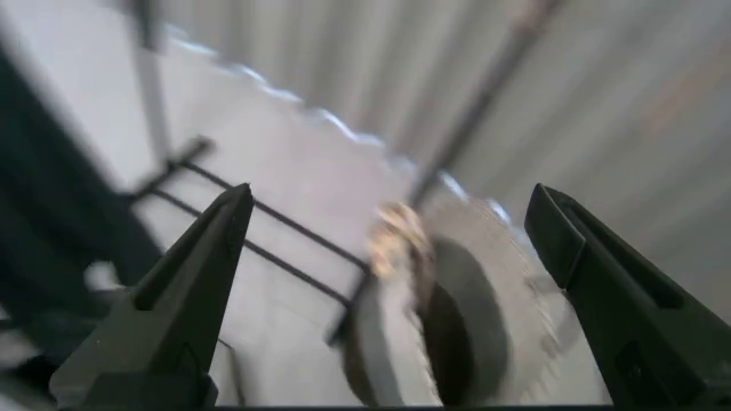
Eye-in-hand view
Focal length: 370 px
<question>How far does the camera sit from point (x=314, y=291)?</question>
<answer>110.8 cm</answer>
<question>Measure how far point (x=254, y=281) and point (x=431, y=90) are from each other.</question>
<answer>85.9 cm</answer>
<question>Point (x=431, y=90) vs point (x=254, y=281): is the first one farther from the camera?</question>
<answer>yep</answer>
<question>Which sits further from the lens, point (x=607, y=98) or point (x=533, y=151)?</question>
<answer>point (x=533, y=151)</answer>
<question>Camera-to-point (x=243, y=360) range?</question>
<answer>94.5 cm</answer>
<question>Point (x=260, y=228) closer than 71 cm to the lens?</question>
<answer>nope</answer>
